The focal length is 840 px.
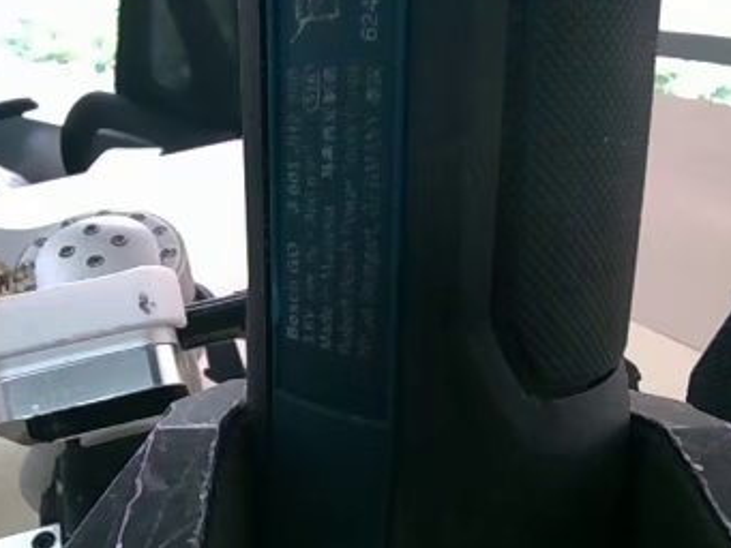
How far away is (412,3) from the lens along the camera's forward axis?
0.061 metres

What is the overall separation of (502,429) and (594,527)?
0.055 feet

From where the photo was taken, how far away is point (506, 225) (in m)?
0.064

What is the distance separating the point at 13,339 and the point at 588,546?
13.1 centimetres

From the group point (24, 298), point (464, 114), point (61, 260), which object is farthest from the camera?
point (61, 260)

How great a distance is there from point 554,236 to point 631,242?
0.012 meters

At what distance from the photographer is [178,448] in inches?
2.90

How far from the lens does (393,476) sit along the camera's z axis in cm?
6.9

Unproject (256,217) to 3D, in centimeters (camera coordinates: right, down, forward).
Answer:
(-0.9, -0.5, 7.1)

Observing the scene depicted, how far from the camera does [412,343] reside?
0.066m

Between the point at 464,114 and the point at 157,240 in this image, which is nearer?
the point at 464,114

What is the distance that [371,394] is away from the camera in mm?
68

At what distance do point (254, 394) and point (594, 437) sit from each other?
0.102 ft

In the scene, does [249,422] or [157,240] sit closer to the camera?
[249,422]

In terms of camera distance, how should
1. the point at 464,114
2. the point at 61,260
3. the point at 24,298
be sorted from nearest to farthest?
the point at 464,114, the point at 24,298, the point at 61,260

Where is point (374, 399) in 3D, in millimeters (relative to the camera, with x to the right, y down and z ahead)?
(1, 10, 68)

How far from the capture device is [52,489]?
0.191 meters

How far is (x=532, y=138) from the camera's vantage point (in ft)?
0.209

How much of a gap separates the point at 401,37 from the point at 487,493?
3.7 centimetres

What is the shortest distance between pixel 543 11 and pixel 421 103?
0.037ft

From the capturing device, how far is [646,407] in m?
0.084

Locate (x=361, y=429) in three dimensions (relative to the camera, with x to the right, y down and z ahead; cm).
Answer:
(0.0, 1.3, 6.9)
